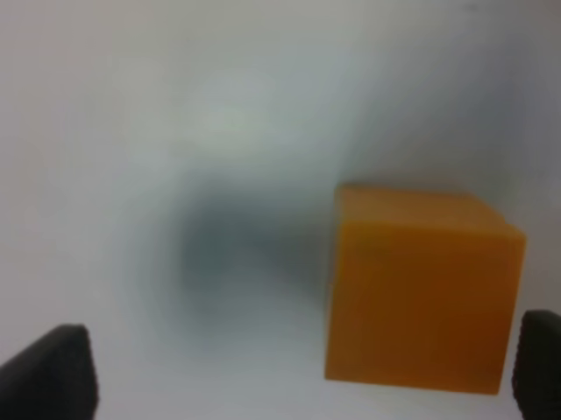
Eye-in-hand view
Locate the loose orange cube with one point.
(420, 289)

